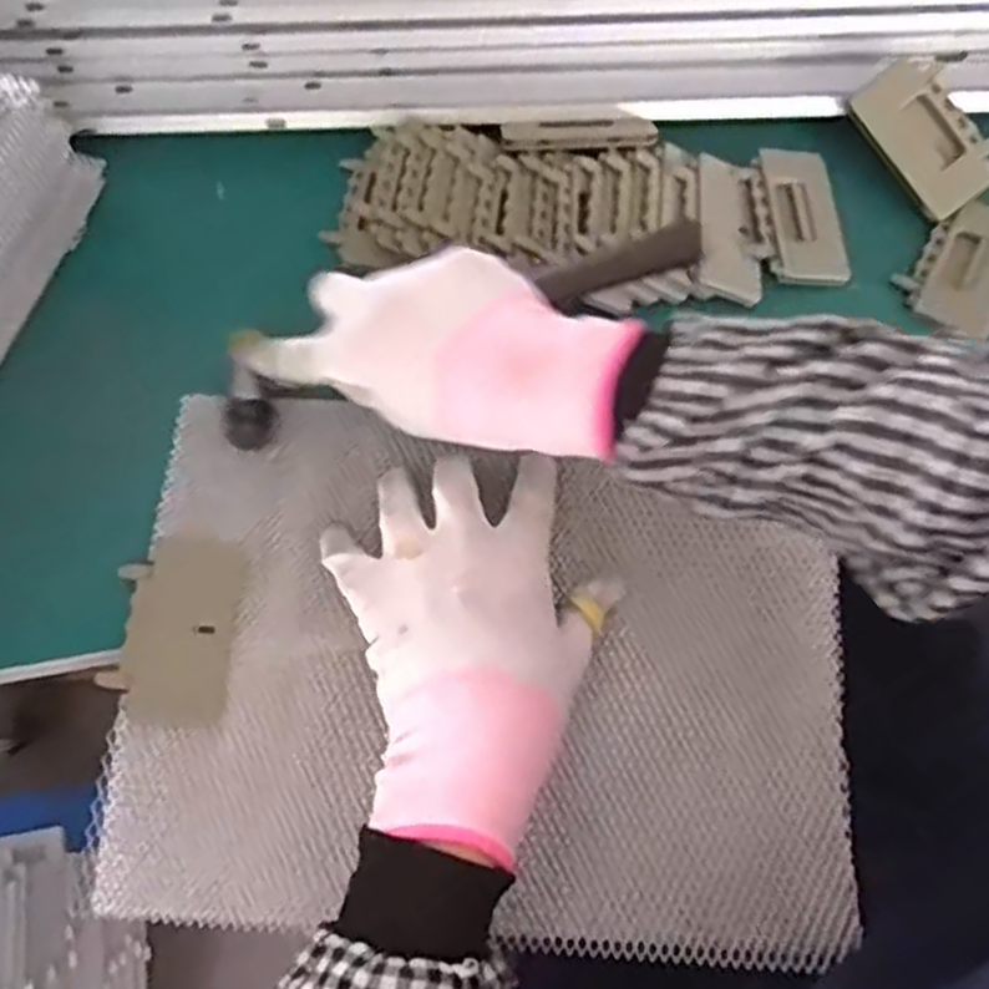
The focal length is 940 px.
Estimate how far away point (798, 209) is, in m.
0.535
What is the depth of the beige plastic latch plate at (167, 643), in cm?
44.9
